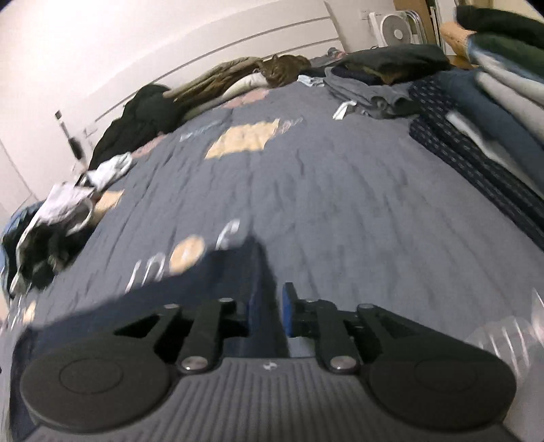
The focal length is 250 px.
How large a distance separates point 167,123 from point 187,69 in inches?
19.58

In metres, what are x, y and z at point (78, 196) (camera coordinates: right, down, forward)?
(-0.529, -0.091, 0.553)

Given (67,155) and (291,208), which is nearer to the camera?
(291,208)

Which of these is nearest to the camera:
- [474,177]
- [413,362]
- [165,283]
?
[413,362]

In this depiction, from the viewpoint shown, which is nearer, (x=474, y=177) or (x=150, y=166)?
(x=474, y=177)

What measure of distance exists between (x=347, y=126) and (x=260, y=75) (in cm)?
90.9

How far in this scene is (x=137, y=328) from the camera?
0.233 feet

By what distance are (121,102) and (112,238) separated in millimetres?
1346

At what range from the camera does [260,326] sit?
0.207 metres

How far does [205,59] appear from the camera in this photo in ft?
4.041

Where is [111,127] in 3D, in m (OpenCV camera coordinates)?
(-0.893, -0.574, 1.145)

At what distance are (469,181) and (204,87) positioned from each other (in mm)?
1212

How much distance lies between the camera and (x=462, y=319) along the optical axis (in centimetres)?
14.4

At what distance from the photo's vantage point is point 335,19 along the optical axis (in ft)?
3.883

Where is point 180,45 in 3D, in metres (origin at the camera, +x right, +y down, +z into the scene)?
(-0.531, -1.101, 1.161)

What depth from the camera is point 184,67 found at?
1241 millimetres

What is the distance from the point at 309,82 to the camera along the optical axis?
2.741 feet

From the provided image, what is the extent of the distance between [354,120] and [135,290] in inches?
19.43

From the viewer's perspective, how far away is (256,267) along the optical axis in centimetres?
26.6

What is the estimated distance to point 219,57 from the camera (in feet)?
4.055

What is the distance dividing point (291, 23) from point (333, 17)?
30.3 cm

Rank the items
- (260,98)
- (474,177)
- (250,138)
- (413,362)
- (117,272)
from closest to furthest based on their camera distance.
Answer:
1. (413,362)
2. (474,177)
3. (117,272)
4. (250,138)
5. (260,98)

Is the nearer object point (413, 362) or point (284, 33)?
point (413, 362)
